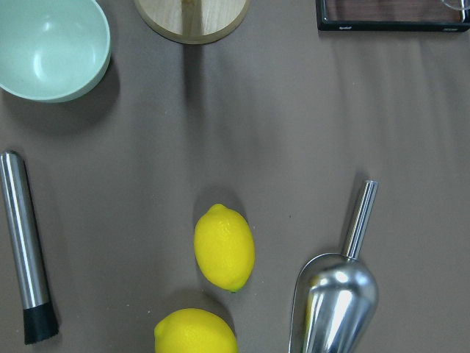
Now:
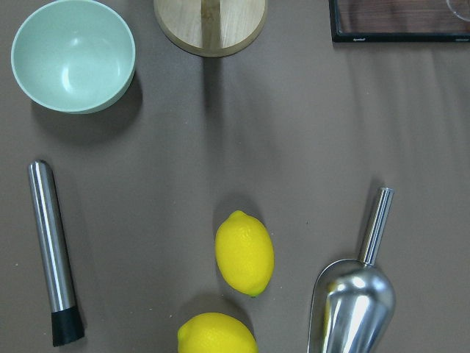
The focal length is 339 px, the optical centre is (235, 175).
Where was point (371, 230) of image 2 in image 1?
[355, 224]
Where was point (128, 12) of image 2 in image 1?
out of view
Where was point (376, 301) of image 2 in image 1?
[359, 296]
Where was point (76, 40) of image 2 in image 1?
[48, 25]
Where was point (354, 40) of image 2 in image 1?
[340, 28]
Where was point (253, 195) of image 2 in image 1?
[235, 187]
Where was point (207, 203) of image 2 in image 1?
[187, 196]
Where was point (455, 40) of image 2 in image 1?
[443, 30]
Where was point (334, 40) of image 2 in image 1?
[320, 28]
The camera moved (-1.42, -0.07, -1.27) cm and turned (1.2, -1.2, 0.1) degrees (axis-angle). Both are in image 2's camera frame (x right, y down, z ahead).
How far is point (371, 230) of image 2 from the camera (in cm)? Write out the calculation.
In image 1: (355, 224)
Lens distortion: small
Without the rotation = (355, 224) rotated by (-1.2, 1.2, -0.1) degrees = (364, 231)
Disparity in x = 364 − 371 = -7 px, too small to triangulate
Estimated depth ≈ 40.7 cm
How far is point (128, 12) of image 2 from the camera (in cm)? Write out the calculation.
In image 1: out of view, so can't triangulate
Estimated depth ≈ 44.7 cm
